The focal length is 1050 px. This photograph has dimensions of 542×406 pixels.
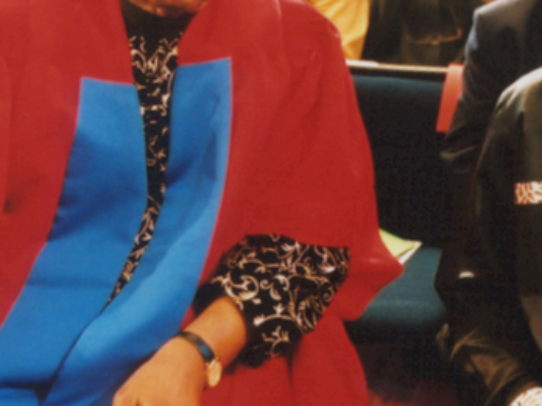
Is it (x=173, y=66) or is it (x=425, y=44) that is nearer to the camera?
(x=173, y=66)

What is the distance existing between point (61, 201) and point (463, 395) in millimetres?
787

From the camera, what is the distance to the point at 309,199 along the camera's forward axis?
5.94 ft

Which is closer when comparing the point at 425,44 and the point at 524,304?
the point at 524,304

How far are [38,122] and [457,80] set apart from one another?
0.82 metres

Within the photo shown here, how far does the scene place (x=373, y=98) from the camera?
6.91 ft

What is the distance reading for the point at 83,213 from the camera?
1770 mm

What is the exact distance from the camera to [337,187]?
1.83 m

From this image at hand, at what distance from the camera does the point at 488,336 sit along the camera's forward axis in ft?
5.92

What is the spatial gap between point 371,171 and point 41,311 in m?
0.62

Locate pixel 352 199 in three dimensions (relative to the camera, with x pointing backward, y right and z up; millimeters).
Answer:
(-1856, 144, 5)

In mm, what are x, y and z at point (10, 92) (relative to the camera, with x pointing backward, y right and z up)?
(-1763, -426, 183)

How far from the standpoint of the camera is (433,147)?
6.96ft

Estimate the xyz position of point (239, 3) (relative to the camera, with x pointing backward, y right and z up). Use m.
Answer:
(-1.82, -0.06, 0.35)

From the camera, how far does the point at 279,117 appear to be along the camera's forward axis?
1.82 metres

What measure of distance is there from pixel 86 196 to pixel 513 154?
0.73m

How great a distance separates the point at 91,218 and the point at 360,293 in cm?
49

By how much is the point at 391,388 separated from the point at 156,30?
0.80m

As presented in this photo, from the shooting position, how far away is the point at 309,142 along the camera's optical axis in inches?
72.7

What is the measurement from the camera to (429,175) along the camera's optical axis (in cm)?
212

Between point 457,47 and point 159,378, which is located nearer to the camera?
point 159,378
